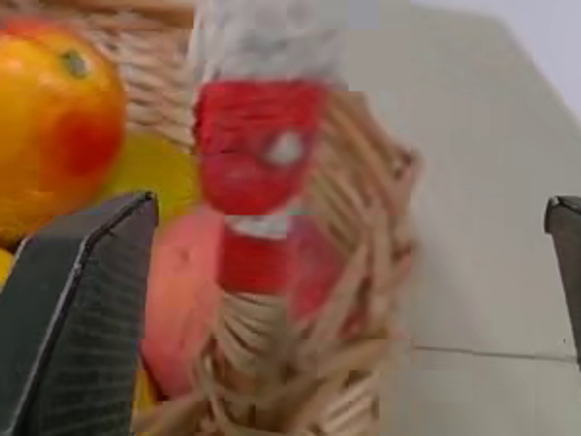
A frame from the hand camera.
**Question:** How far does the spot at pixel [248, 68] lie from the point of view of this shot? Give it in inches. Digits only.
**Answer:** 4.3

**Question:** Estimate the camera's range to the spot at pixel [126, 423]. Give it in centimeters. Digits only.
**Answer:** 8.7

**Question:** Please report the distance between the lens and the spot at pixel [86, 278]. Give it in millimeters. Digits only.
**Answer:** 73

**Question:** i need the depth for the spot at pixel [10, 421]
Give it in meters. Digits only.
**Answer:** 0.058

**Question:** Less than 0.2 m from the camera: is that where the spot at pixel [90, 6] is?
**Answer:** no

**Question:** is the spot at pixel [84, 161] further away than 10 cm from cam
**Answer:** yes

